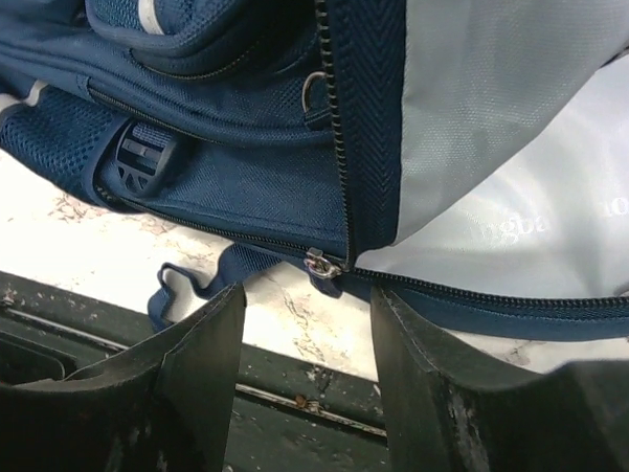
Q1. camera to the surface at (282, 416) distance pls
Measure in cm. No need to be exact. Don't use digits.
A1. Twenty-three centimetres.

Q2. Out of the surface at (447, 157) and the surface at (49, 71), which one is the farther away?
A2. The surface at (49, 71).

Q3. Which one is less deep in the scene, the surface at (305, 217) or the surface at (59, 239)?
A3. The surface at (305, 217).

